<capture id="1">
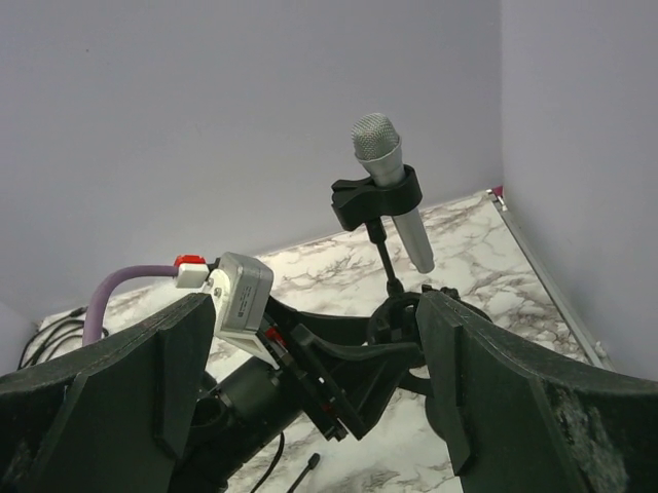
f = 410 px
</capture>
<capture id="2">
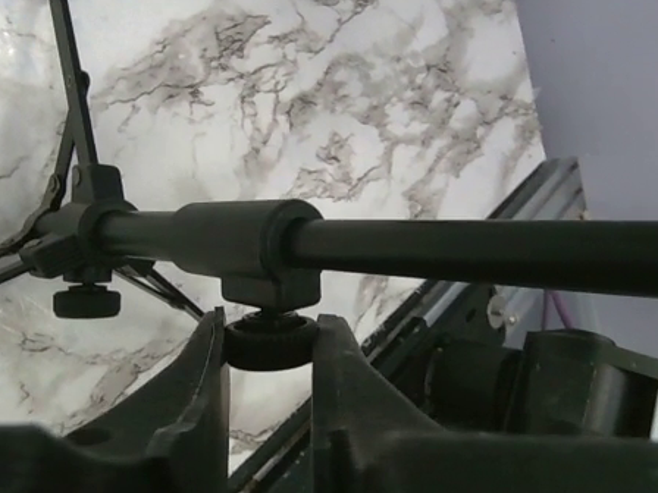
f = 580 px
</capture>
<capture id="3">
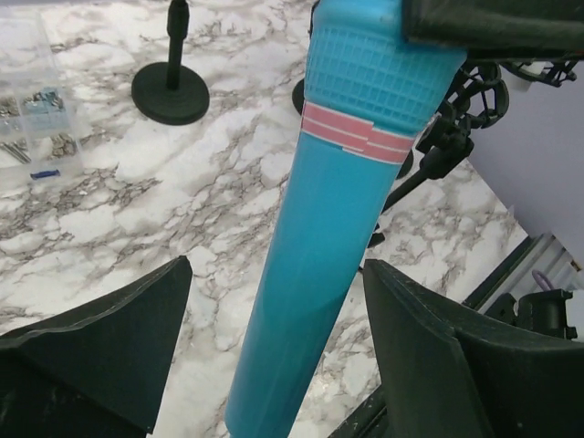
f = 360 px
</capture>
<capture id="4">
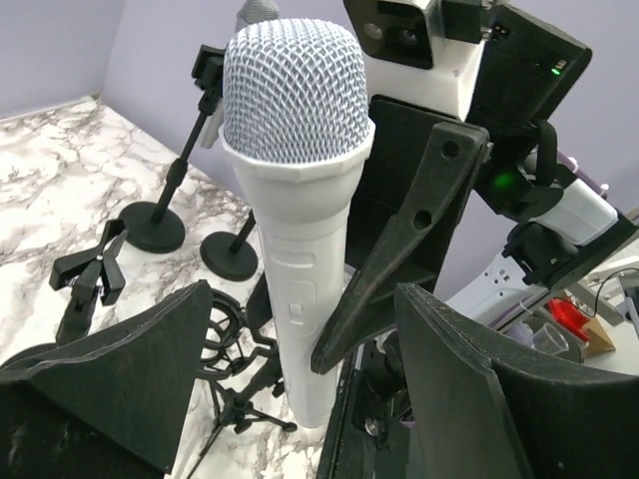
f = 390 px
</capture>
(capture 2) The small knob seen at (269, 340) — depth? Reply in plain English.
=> Close to 124 mm.
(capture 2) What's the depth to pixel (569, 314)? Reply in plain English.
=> Around 636 mm.
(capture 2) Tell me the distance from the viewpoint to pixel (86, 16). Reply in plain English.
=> Roughly 242 mm from the viewpoint.
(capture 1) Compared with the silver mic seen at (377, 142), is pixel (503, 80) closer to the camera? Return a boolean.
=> False
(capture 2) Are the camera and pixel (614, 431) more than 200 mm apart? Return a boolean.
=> True
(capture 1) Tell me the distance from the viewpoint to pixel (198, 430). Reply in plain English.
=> 262 mm from the camera.
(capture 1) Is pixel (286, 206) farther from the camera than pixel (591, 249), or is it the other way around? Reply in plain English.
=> Probably pixel (286, 206).
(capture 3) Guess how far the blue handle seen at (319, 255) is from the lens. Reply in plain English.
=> Looks like 118 mm.
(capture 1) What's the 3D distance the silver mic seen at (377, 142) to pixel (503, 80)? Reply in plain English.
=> Just about 456 mm.
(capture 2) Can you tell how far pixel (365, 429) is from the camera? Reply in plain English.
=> Looks like 77 mm.
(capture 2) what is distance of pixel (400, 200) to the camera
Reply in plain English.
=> The camera is 407 mm from pixel (400, 200).
